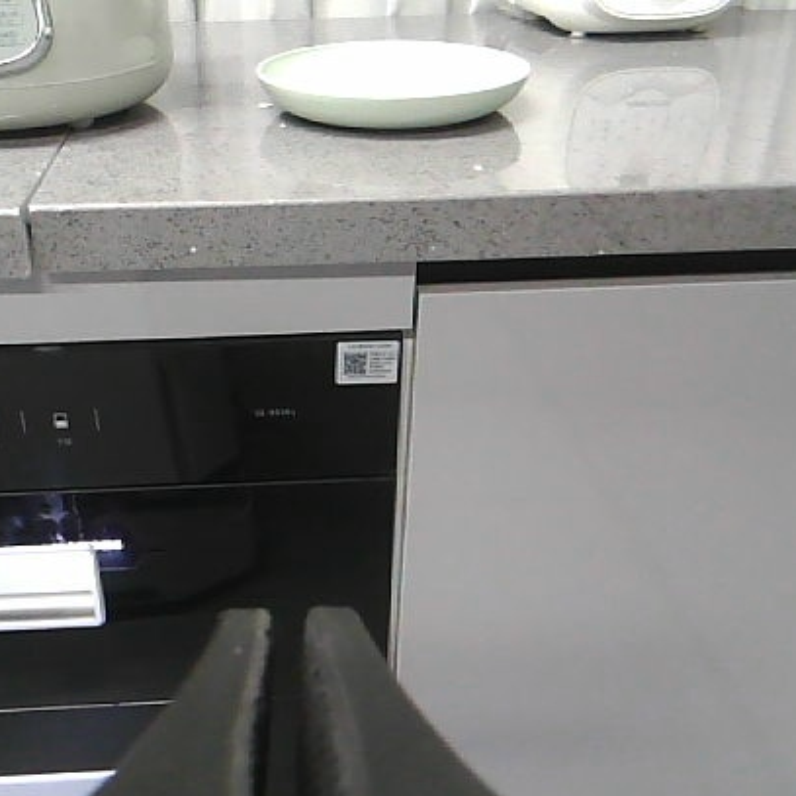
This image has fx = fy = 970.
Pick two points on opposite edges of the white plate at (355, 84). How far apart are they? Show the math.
True size ≈ 17.5 cm
Endpoints: (263, 84), (523, 84)
Size in the image = 523 − 263 = 260 px
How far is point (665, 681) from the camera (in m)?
0.775
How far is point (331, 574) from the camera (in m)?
0.705
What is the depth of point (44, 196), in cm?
55.9
